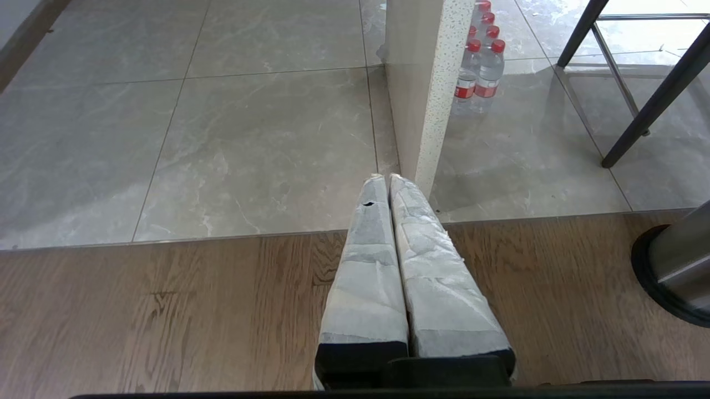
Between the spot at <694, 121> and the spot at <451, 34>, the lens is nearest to the spot at <451, 34>.
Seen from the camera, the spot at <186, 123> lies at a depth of 108.9cm.
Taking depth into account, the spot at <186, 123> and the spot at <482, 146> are 87.5cm apart.
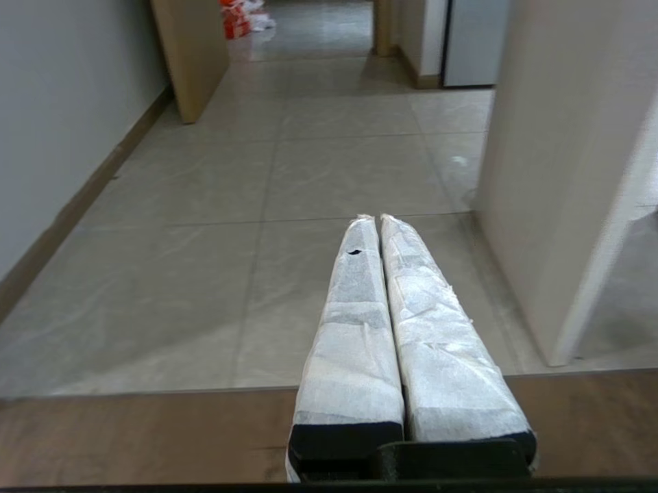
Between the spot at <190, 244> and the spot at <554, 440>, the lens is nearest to the spot at <554, 440>.
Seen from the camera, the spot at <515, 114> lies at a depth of 105.2cm.
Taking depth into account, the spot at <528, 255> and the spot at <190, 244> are 92.6cm apart.
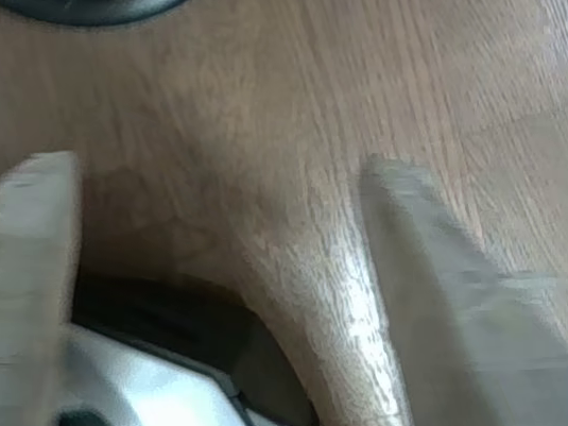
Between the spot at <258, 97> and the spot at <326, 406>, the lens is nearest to the spot at <258, 97>.
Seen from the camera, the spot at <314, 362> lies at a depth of 78.4cm.
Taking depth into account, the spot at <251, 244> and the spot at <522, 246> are 26.7cm apart.
